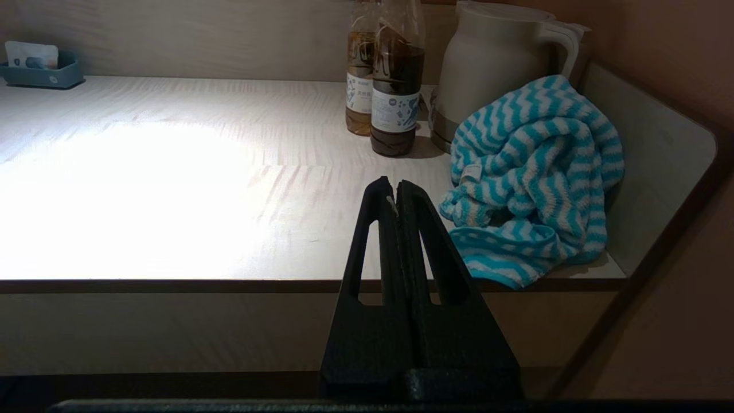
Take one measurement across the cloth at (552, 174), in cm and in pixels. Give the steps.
Physical size ≈ 17.9 cm
Endpoints: (450, 219), (621, 145)
Size in pixels = sqrt((621 - 450)^2 + (219 - 145)^2) = 186 px
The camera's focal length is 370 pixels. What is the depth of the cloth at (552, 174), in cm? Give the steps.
Distance from the camera = focal length * physical size / size in pixels = 370 * 17.9 / 186 = 35.6 cm
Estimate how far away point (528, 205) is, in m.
0.367
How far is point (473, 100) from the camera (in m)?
0.477
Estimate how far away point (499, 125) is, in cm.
38.9
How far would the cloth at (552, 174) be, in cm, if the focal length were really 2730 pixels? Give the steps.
Distance from the camera = focal length * physical size / size in pixels = 2730 * 17.9 / 186 = 262.7 cm
